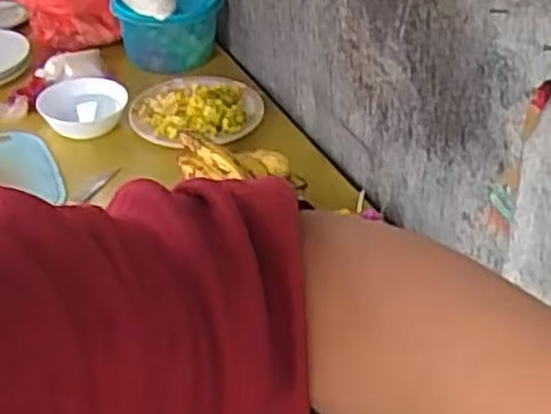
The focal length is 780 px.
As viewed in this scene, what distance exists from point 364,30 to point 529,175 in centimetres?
44.1

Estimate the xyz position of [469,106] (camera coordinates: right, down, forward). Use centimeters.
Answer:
(21.4, -11.1, 87.4)

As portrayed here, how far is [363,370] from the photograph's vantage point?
319mm

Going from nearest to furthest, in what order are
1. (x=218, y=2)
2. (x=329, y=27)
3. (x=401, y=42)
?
(x=401, y=42) < (x=329, y=27) < (x=218, y=2)

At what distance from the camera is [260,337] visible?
31.4 cm

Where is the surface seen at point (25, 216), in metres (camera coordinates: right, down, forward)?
(-0.092, 0.003, 0.282)

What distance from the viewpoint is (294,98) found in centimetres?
126.9

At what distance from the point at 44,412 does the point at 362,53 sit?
84.6 cm

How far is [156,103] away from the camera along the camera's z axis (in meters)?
1.26

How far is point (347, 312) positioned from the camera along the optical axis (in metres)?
0.33

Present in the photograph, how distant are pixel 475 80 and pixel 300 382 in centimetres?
59.9

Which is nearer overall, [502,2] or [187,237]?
[187,237]

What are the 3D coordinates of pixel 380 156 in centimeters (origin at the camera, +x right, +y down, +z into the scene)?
(14.4, -6.9, 107.7)

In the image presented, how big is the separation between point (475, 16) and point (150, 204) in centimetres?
58.1

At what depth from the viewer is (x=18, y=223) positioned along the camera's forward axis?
0.28 meters

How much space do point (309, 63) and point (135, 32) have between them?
1.235ft

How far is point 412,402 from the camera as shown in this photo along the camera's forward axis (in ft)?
1.02

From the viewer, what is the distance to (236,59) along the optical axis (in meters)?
1.46

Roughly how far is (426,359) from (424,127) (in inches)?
26.97

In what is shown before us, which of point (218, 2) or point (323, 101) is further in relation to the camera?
point (218, 2)

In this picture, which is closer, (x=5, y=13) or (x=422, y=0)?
(x=422, y=0)

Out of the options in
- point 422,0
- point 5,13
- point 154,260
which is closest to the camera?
point 154,260

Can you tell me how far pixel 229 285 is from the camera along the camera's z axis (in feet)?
1.02
